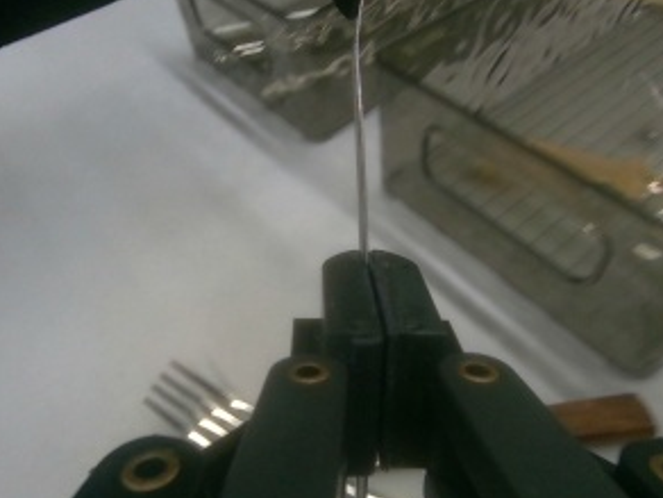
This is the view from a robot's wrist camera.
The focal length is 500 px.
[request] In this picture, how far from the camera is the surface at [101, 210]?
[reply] By my estimate, the surface at [101, 210] is 27.4 cm from the camera.
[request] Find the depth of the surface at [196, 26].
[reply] The camera is separated from the surface at [196, 26] by 32.3 cm.
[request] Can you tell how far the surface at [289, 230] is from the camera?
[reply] The camera sees the surface at [289, 230] at a depth of 25.2 cm.
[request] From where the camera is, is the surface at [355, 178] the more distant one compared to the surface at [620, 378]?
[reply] yes
